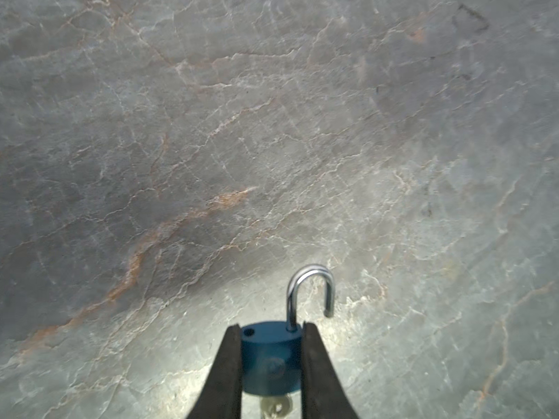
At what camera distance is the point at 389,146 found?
0.715ft

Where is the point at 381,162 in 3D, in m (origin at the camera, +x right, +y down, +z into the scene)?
(0.090, -0.039, 0.214)

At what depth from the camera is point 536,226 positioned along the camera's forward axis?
257mm

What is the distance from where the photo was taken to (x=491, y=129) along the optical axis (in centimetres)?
25.4

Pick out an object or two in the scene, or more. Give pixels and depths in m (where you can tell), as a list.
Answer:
- pale metal key (275, 404)
- small blue padlock (269, 359): 0.077 m

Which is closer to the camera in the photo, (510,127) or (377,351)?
(377,351)

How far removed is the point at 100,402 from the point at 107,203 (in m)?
0.118

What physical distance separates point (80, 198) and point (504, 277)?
1.197 ft

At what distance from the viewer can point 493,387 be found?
0.224 metres

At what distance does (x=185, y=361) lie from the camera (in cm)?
15.8

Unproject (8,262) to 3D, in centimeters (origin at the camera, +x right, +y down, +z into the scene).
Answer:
(-16.8, 3.0, 13.6)

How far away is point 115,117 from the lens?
0.159 m

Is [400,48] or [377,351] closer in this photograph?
[377,351]

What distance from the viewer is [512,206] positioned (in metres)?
0.251

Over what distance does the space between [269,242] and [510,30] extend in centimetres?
35.2

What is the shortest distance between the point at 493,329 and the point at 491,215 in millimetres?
99

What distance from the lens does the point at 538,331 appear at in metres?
0.245
